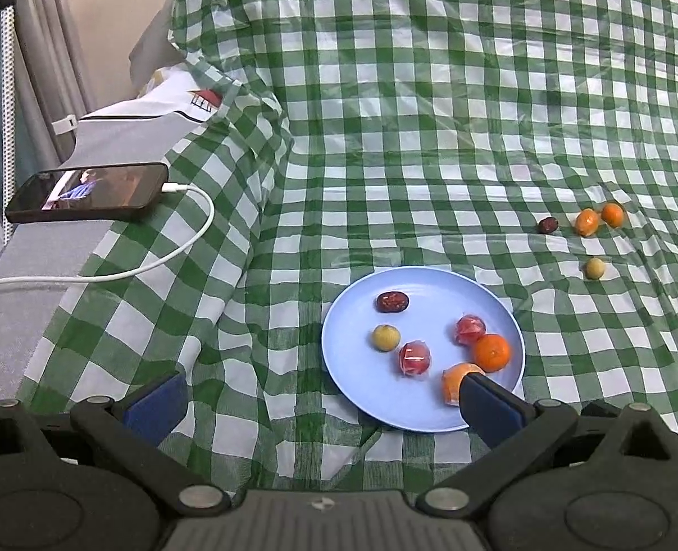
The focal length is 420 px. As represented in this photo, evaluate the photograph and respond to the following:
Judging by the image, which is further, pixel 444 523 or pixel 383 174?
pixel 383 174

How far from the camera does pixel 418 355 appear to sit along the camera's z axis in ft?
1.208

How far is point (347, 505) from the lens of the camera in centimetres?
5.9

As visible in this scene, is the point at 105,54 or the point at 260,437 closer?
the point at 260,437

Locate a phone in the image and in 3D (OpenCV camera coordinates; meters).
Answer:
(88, 192), at (-0.224, -0.074, 0.321)

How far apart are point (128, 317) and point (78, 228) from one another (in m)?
0.100

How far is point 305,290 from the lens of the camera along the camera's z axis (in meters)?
0.457

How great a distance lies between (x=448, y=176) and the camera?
2.050 feet

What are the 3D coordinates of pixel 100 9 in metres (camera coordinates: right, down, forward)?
(-0.542, -0.613, 0.699)

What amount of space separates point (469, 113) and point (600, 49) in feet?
0.999

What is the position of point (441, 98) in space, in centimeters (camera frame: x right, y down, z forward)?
(16.7, -28.7, 62.1)

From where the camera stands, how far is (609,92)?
0.593 metres

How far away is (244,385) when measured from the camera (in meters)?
0.317

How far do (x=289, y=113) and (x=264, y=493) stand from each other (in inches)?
25.47

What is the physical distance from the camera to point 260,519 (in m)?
0.054

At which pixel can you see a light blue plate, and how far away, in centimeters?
(366, 392), 36.0 centimeters

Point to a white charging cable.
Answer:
[114,278]

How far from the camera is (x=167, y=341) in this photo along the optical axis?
0.946 ft

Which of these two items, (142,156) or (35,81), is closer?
(142,156)

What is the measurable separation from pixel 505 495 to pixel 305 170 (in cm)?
61.9
